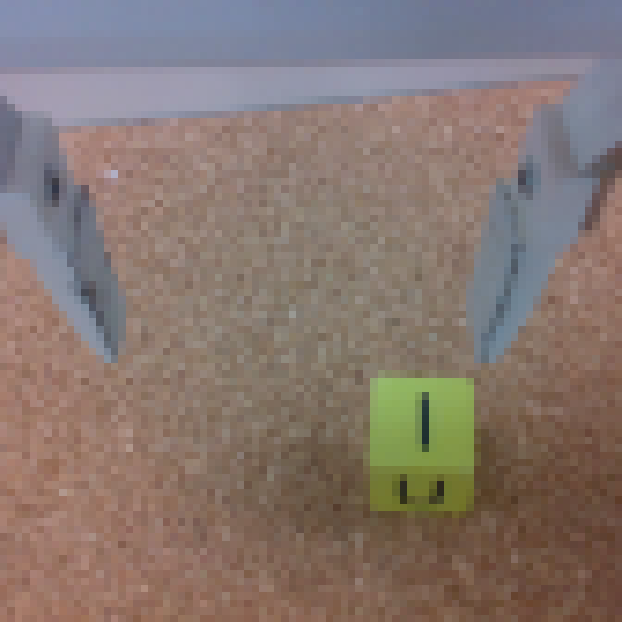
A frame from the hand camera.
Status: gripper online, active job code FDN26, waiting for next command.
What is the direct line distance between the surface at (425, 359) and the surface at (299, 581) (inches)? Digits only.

4

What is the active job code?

FDN26

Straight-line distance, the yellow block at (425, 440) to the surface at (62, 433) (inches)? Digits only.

6

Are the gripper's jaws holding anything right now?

No, the jaws are open with nothing between them.

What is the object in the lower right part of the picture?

A yellow-green block with black markings

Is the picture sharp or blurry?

The picture is blurry and looks low in resolution.

